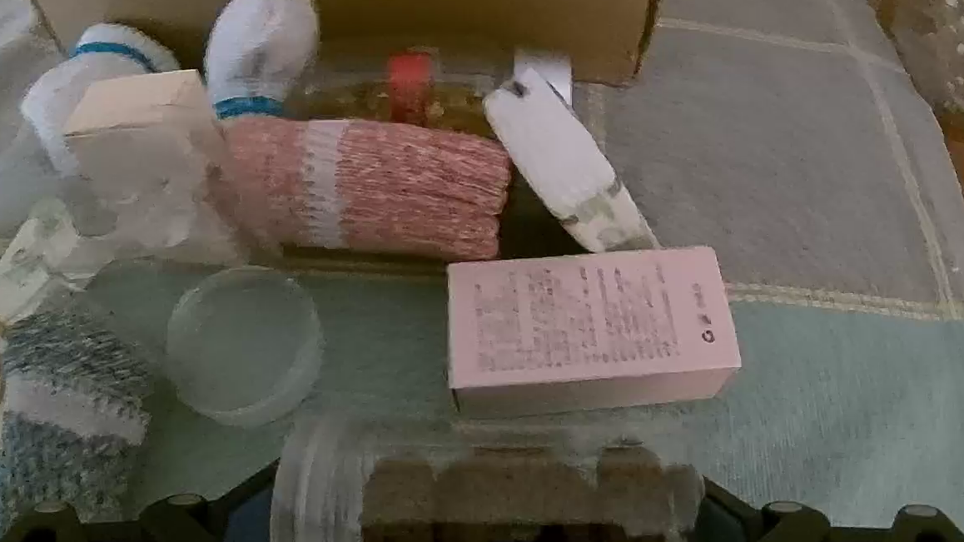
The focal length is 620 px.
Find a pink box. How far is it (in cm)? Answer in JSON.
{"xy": [622, 327], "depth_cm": 16.4}
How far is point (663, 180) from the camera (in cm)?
22.5
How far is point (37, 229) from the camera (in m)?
0.199
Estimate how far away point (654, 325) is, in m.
0.164
